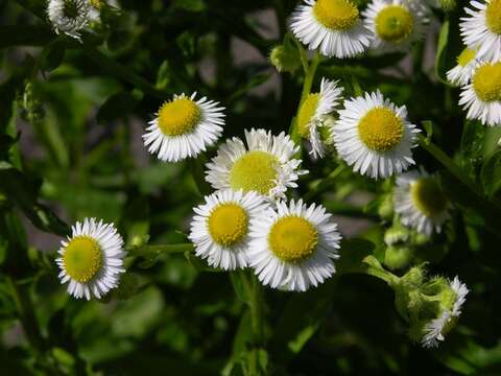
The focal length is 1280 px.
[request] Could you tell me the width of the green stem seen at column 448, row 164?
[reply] 0.002 m.
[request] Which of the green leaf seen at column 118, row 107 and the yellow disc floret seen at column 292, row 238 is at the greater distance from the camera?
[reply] The green leaf.
